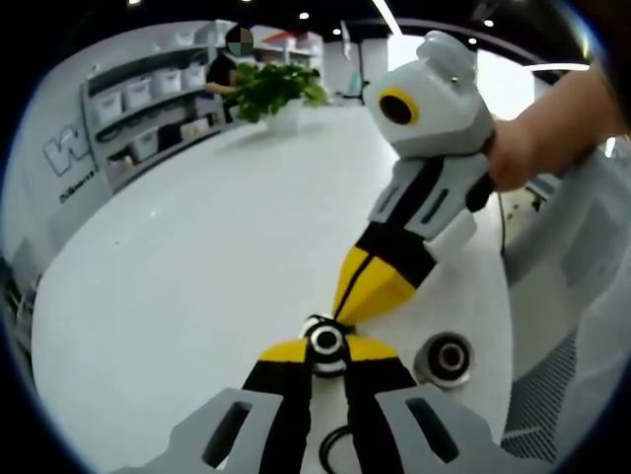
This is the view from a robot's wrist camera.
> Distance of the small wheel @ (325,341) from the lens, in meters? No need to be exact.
0.12 m
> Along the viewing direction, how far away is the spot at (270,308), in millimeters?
166 mm
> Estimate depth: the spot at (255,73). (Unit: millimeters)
535 mm
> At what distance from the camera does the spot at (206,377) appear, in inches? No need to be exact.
5 in
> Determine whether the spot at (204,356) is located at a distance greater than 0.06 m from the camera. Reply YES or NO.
YES
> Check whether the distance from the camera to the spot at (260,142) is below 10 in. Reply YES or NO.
NO
